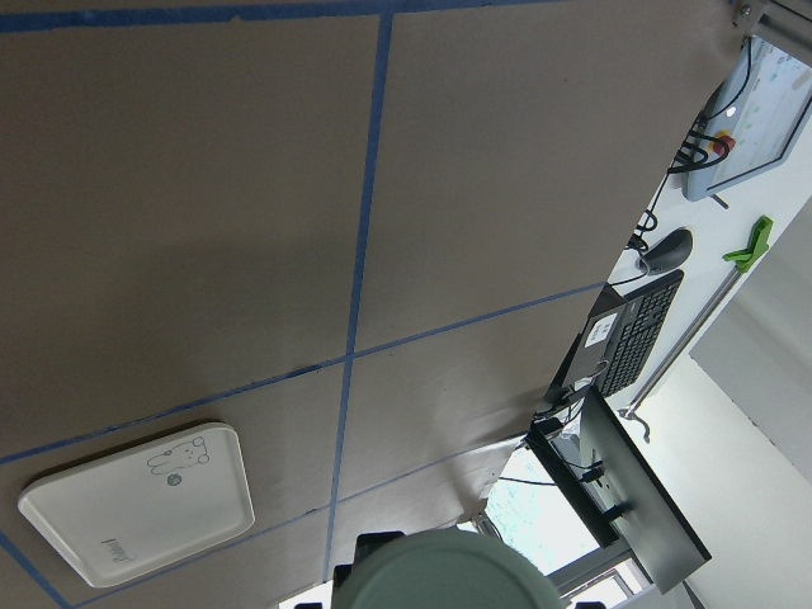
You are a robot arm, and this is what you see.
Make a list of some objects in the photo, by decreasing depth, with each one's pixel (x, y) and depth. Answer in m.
- black keyboard: [631, 344], 1.294 m
- green plastic clamp: [745, 259], 1.257 m
- black computer mouse: [673, 250], 1.056 m
- black computer monitor: [659, 534], 1.011 m
- white rectangular tray: [117, 518], 0.702 m

